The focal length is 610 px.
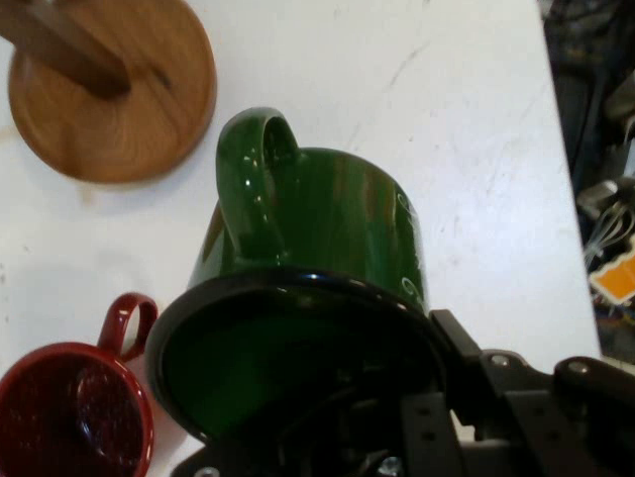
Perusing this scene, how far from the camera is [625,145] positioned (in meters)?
0.73

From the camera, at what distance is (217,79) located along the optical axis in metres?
0.44

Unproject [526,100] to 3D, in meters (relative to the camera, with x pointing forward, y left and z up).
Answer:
(0.406, -0.138, 0.091)

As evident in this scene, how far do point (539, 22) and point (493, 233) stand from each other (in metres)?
0.14

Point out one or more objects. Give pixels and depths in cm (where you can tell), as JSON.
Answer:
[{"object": "red mug", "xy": [70, 416], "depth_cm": 41.3}, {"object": "green mug", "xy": [317, 249]}]

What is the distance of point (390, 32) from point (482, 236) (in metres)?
0.15

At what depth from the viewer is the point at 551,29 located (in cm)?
83.4

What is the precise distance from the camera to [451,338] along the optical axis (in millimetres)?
156

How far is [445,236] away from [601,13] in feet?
1.81

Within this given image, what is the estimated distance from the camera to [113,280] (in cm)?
43.4

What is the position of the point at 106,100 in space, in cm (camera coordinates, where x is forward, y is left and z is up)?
(43.4, 14.9, 9.7)

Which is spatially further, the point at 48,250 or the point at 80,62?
the point at 48,250

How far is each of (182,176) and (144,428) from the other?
18.1 centimetres

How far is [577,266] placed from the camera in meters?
0.39

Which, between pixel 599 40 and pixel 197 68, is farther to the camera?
pixel 599 40

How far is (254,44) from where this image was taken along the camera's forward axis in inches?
17.14

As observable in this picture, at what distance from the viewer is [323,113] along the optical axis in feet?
1.39

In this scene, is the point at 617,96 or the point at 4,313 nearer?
the point at 4,313
